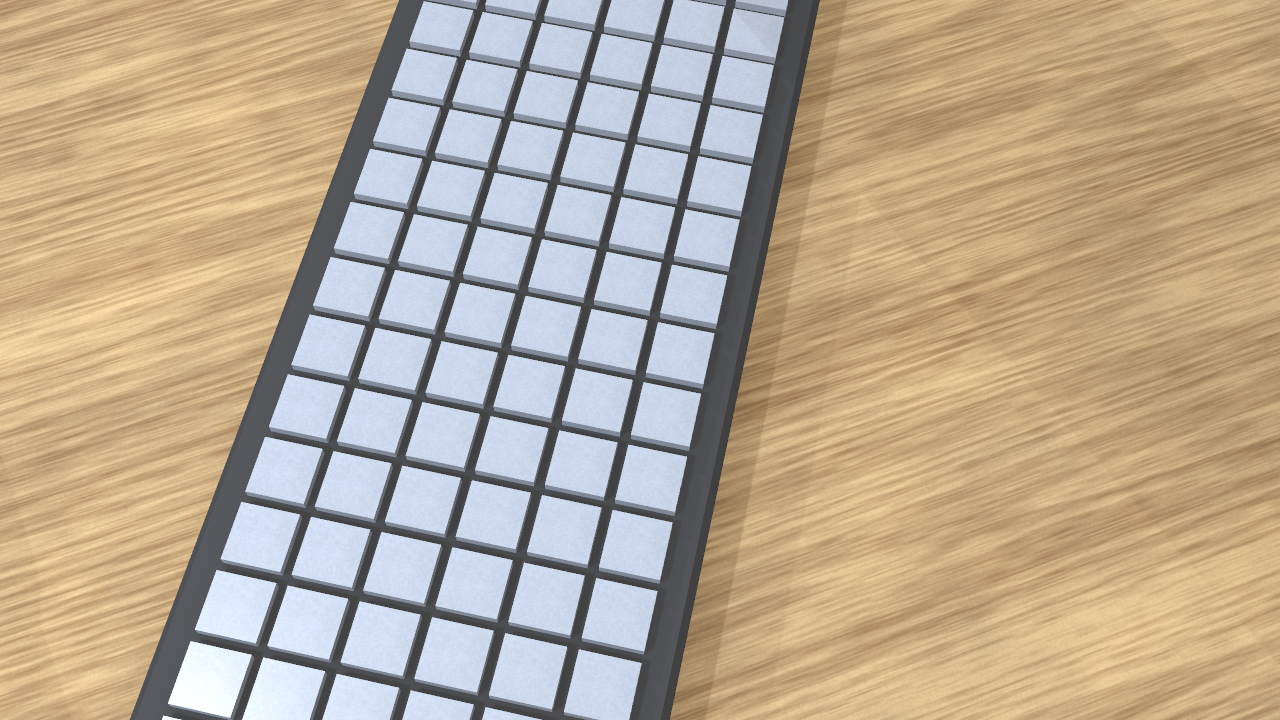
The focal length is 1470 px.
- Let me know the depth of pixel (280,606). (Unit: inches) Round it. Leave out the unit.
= 15
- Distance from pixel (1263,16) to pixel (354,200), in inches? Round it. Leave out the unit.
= 12
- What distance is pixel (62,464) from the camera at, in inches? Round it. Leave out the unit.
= 16
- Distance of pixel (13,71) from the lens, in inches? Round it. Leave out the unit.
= 18
